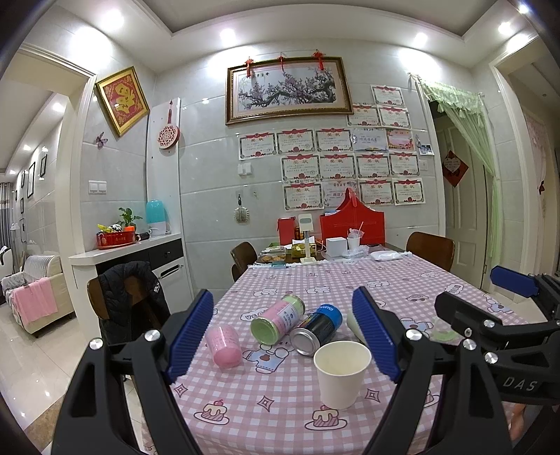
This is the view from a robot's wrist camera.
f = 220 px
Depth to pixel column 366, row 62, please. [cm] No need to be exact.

128cm

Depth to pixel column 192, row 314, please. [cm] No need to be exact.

9cm

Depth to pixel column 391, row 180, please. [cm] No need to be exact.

141cm

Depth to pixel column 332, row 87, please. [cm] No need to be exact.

134cm

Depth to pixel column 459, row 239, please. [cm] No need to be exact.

184cm

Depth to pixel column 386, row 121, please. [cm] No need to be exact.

135cm

